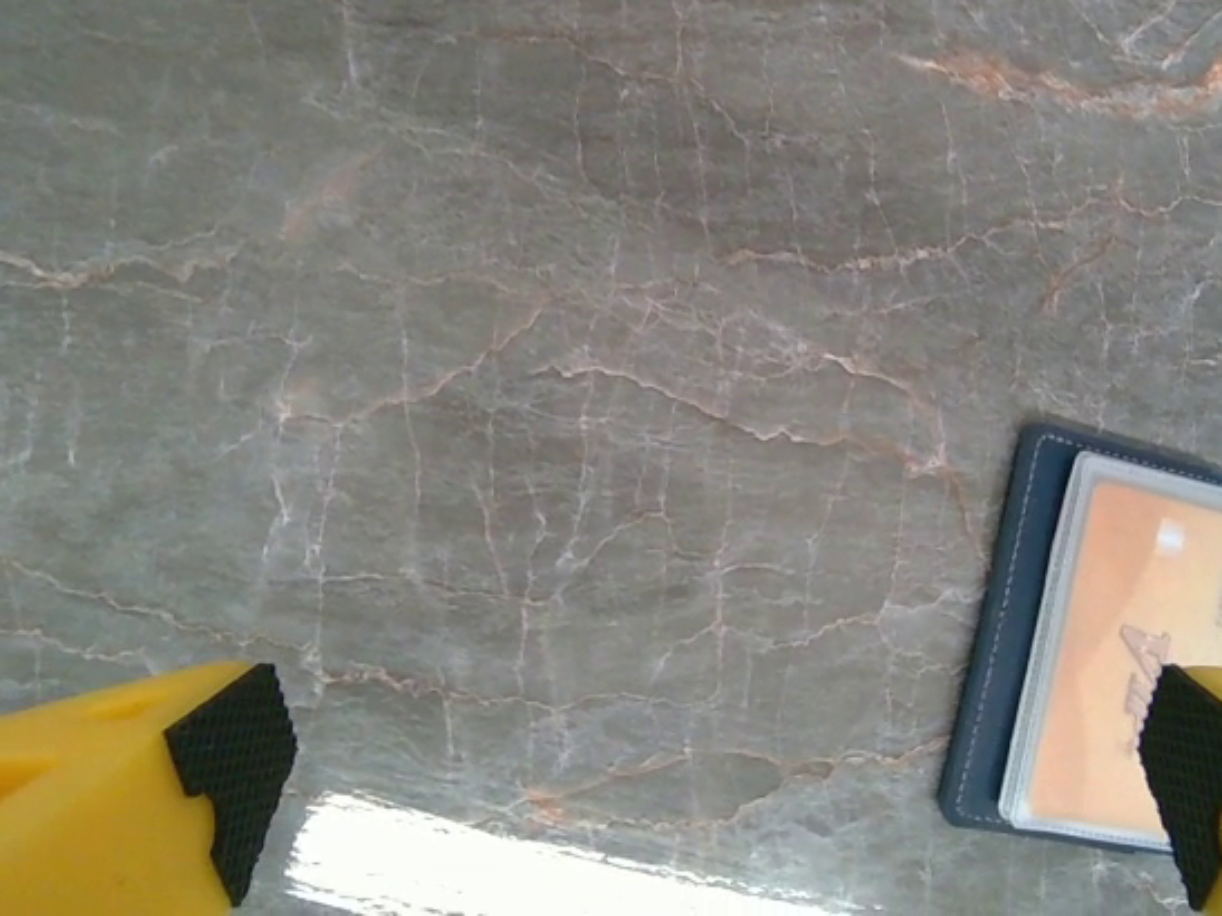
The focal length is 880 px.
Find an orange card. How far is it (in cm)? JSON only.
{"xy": [1165, 564], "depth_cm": 22.9}
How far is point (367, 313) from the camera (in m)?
0.192
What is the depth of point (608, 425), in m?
0.204
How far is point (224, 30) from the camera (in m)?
0.186
